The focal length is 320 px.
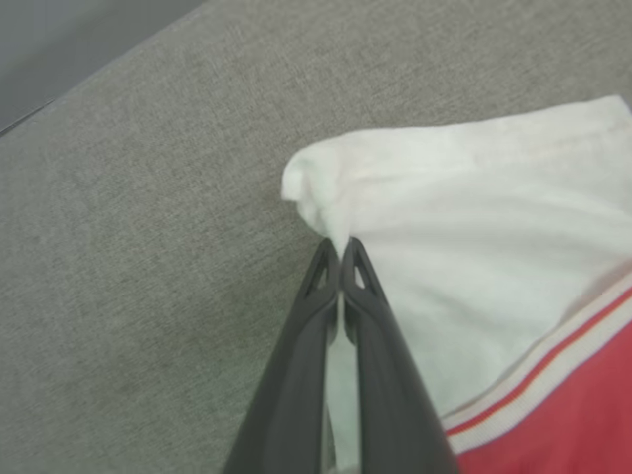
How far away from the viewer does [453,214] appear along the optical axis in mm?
112

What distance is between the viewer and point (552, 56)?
10.9cm

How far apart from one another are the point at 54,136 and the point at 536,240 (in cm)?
18.9

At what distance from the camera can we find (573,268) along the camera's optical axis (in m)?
0.112

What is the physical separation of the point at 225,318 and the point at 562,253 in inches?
4.88

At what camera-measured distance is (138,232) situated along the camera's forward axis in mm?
120

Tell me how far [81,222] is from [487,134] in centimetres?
15.4

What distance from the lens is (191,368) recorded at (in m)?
0.119

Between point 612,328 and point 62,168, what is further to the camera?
point 62,168

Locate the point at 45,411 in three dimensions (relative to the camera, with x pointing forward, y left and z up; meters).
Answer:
(0.124, 0.104, -0.067)

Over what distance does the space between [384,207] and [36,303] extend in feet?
0.449

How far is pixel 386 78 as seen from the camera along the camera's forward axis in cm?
11.4

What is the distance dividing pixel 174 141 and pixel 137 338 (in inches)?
2.91

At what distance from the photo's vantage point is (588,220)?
110 millimetres

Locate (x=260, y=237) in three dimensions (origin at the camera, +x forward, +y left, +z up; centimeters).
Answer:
(11.6, 2.0, 0.0)

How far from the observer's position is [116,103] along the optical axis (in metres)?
0.125

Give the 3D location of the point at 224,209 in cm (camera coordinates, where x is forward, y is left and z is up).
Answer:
(11.7, 3.3, 1.0)

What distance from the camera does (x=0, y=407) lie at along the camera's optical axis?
0.126 metres

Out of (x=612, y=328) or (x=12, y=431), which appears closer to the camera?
(x=612, y=328)

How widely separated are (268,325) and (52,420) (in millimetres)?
93
